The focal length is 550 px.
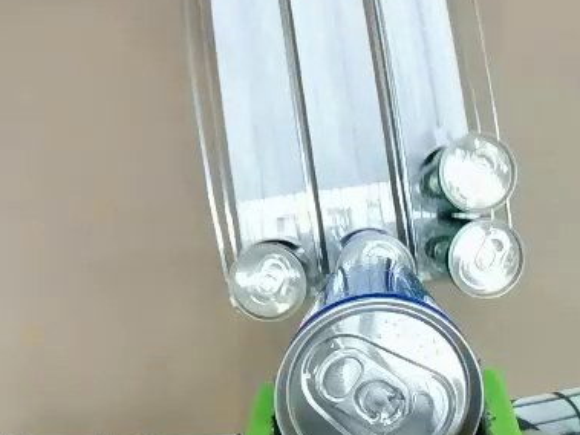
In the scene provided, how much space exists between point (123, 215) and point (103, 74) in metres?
0.14

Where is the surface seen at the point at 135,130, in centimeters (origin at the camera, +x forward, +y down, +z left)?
(50.7, -8.3, 14.7)

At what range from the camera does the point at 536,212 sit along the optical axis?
473 millimetres

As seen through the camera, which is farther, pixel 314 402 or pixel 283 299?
pixel 283 299

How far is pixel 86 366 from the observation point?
0.52 meters

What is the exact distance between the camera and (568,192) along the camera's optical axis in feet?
1.54

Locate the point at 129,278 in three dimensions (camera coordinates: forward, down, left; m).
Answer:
(0.512, 0.055, 0.154)

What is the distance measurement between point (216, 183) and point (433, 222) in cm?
19.8

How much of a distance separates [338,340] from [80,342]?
45.2 centimetres

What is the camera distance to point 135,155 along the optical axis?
19.99 inches

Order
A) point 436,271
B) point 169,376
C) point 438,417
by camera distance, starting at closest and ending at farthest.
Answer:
point 438,417 → point 436,271 → point 169,376

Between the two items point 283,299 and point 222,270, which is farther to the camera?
point 222,270

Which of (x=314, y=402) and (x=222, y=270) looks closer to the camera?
(x=314, y=402)

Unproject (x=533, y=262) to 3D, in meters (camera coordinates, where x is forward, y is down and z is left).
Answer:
(0.475, 0.039, -0.224)

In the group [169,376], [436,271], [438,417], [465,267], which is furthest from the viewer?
[169,376]

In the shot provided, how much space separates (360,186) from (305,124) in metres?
0.07

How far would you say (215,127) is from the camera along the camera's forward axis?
0.50 metres

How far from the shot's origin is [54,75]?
514 mm

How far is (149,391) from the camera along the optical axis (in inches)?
20.23

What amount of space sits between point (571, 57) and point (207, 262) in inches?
15.58

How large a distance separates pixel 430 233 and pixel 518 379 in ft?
0.55

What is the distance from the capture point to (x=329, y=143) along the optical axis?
19.05 inches

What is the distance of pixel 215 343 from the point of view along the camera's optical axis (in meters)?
0.51
